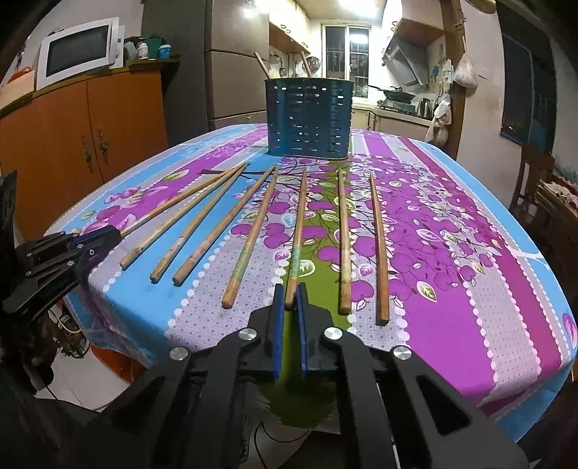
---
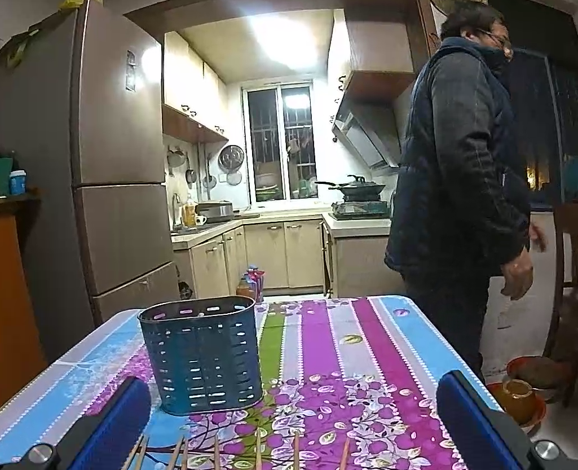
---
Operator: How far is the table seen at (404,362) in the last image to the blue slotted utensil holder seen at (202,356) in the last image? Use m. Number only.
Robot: 0.319
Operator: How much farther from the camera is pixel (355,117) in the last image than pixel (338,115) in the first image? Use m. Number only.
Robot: 2.050
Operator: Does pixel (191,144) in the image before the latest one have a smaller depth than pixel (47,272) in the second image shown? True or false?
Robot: true
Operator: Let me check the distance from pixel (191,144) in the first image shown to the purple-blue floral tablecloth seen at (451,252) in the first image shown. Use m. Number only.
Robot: 0.622
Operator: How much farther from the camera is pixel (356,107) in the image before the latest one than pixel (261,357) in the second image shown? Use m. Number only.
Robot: 2.037
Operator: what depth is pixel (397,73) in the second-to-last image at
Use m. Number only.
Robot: 2.219
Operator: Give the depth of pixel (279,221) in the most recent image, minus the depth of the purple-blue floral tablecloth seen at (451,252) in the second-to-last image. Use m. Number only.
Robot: 3.214
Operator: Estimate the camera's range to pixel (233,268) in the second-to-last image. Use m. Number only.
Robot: 0.154
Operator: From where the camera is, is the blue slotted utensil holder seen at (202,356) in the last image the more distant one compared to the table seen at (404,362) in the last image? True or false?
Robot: false
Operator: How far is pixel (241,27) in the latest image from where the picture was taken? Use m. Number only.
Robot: 2.342
